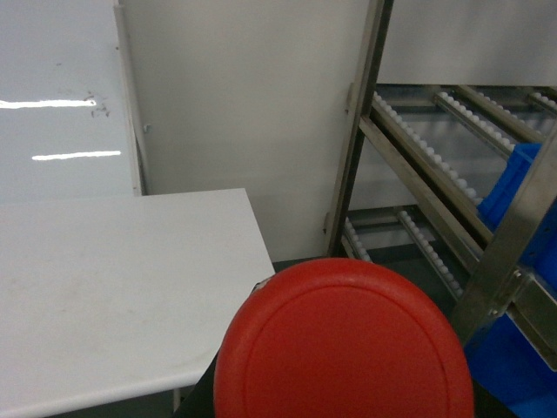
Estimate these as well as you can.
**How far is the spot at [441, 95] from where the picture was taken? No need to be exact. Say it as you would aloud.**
One hundred twenty-six centimetres

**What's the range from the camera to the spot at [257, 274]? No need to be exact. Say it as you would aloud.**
Sixty-six centimetres

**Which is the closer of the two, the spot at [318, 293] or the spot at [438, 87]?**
The spot at [318, 293]

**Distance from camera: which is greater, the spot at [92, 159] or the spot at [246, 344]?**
The spot at [92, 159]

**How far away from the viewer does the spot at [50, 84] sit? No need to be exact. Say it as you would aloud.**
Seventy-six centimetres

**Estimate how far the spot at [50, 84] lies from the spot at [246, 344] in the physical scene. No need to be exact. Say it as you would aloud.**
Ninety-two centimetres

